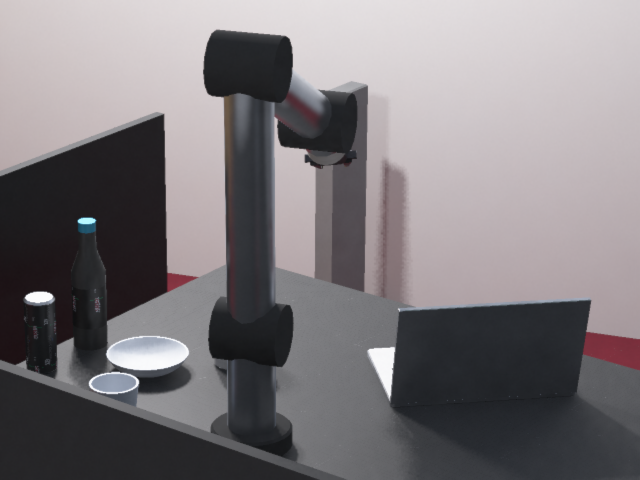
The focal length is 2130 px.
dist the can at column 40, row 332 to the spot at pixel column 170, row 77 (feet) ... 8.2
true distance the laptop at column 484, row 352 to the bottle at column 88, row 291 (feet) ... 2.3
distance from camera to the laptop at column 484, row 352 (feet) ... 11.4
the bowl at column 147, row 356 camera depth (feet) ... 12.1
